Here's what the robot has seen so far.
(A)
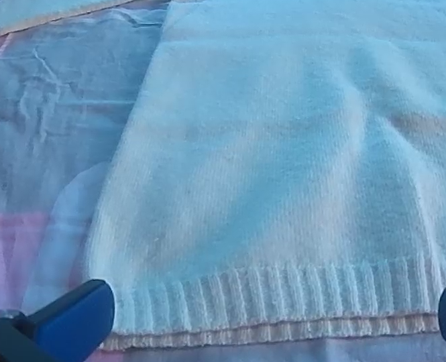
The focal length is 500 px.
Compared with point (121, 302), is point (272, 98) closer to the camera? nope
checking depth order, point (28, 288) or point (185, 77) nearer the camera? point (28, 288)
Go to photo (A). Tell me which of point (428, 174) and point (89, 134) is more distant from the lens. point (89, 134)
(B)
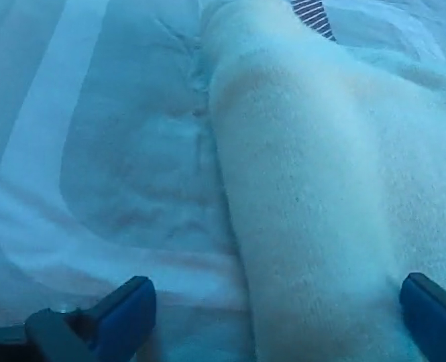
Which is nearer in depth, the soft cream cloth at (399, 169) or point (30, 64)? soft cream cloth at (399, 169)
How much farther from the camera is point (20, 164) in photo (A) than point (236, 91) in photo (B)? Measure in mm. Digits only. 147
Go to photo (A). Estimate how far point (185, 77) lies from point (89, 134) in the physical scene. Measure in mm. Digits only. 86
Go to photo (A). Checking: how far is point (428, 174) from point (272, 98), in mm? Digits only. 121
